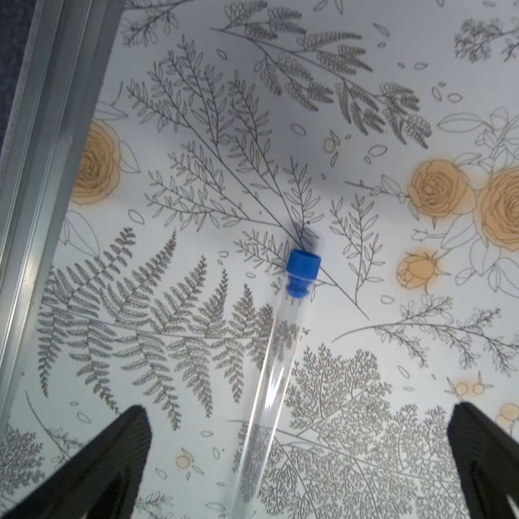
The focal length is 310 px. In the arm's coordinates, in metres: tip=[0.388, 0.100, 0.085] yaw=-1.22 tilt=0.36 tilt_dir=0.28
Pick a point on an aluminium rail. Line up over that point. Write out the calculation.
Aluminium rail: pixel (8, 254)
Spot straight below the gripper: (293, 329)
Gap right in the image ~ -0.179 m
Gap up in the image ~ 0.032 m
Image right, in the arm's axes = (cos(yaw), sin(yaw)) = (cos(-1.22), sin(-1.22)) = (0.344, -0.939)
Image up, in the arm's axes = (-sin(yaw), cos(yaw)) = (0.939, 0.344)
Move = gap right * image right + gap up * image up = -0.179 * (0.344, -0.939) + 0.032 * (0.939, 0.344) = (-0.032, 0.179) m
Goal = tip + move = (0.388, 0.100) + (-0.032, 0.179) = (0.356, 0.279) m
Distance to move = sqrt((-0.032)**2 + 0.179**2) = 0.182 m
Lined up before the move (within 0.02 m)? 0.182 >= 0.02, so no
